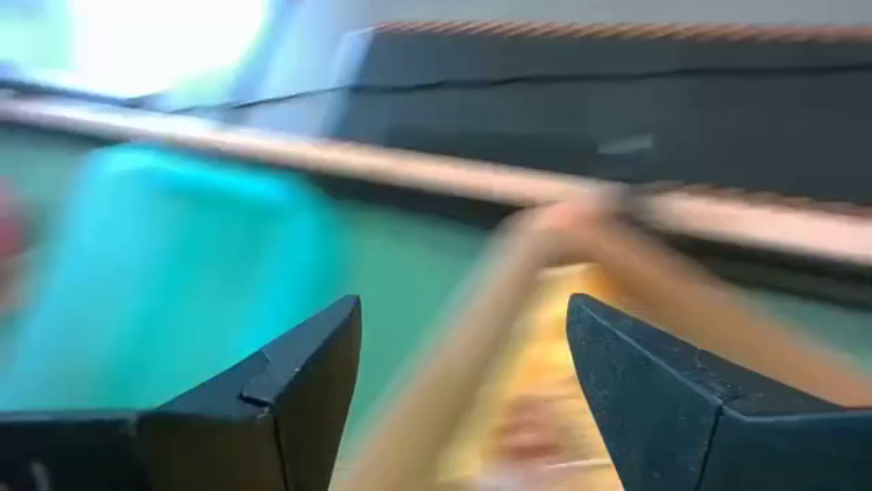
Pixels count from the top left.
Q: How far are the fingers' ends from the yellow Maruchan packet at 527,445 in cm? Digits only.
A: 14.3
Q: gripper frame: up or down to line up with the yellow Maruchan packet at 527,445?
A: down
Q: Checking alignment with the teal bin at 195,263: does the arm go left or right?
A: left
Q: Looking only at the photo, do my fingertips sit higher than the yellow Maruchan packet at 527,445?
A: yes
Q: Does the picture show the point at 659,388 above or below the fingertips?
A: below
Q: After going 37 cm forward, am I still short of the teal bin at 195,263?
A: no
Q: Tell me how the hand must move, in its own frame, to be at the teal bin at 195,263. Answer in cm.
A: 19.5 left, 8.0 down, 21.9 forward
